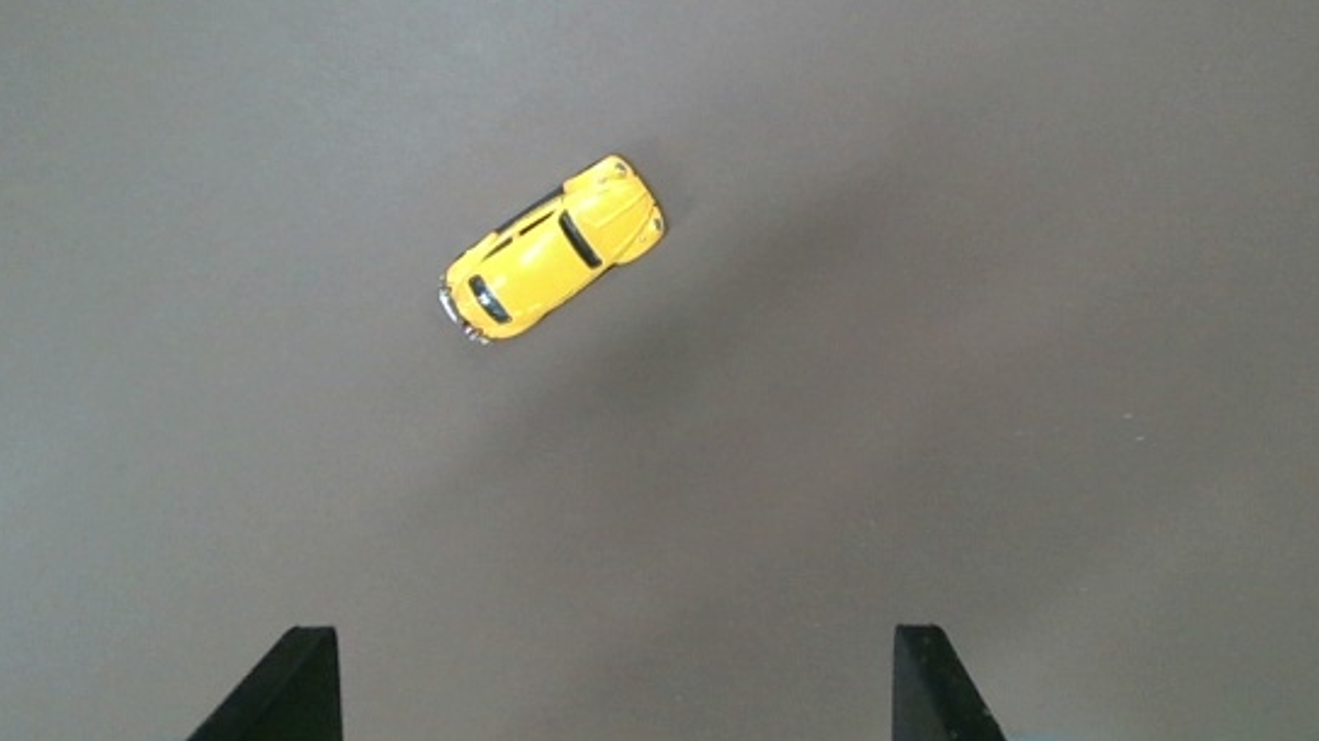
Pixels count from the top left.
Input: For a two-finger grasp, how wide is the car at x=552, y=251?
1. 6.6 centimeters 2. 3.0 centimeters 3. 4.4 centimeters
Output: 3. 4.4 centimeters
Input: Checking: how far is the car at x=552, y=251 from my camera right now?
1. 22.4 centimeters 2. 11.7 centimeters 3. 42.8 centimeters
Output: 3. 42.8 centimeters
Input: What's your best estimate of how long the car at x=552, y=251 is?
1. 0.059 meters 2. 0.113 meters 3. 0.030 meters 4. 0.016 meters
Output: 2. 0.113 meters
